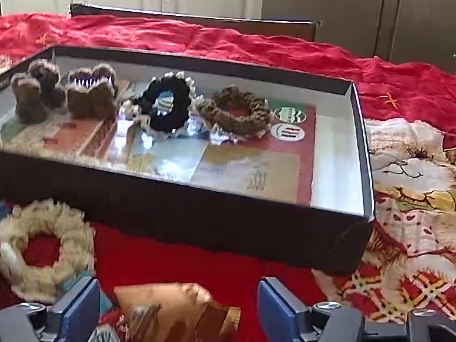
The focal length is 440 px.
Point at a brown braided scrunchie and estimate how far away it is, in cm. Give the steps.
Pixel: (213, 110)
Endpoints: (203, 98), (270, 126)
Apparent size = √((270 − 203)² + (126 − 98)²) = 73 px
Real size ≈ 6.0 cm
Distance = focal length × real size ÷ apparent size = 440 × 6.0 ÷ 73 = 36.2 cm
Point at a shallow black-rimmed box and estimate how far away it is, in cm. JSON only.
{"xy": [321, 229], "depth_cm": 22.1}
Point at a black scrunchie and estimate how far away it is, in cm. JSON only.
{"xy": [165, 123], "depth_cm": 34.5}
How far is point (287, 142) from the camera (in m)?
0.347
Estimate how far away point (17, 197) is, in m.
0.278
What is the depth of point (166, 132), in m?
0.347
